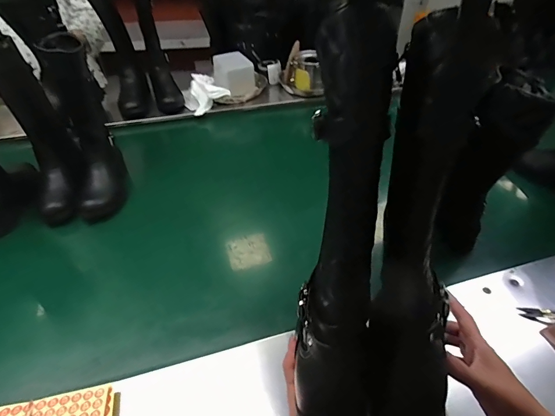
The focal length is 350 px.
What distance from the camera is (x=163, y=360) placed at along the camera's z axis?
537 millimetres

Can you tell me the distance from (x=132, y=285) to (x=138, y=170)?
0.82m

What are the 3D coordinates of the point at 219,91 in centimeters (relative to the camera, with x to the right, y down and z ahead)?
(-18.7, -38.0, 117.0)

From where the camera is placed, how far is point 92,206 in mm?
791

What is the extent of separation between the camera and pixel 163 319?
24.71 inches

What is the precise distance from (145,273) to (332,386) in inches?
21.55

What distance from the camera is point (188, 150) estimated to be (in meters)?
1.32

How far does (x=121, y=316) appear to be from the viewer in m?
0.64

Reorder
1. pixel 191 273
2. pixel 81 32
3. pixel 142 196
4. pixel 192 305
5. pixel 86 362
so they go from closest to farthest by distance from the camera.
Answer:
pixel 86 362 → pixel 192 305 → pixel 191 273 → pixel 142 196 → pixel 81 32

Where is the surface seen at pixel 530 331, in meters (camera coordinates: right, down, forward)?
(0.414, 0.203, 0.535)

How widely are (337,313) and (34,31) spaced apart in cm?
110.0

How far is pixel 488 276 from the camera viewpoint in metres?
0.63

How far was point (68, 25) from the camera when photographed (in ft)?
3.95

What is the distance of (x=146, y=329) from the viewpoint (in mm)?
610

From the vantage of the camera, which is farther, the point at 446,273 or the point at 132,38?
the point at 132,38

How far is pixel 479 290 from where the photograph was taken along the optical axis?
2.003 ft

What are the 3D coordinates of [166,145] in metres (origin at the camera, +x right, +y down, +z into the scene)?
(-0.422, -0.235, 1.366)

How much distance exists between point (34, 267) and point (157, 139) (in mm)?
740

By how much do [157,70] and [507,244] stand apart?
44.49 inches

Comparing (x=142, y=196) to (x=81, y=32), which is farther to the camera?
(x=81, y=32)

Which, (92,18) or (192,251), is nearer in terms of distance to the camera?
(192,251)

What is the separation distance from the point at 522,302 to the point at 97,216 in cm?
88.0

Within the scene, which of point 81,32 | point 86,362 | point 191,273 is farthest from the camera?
point 81,32
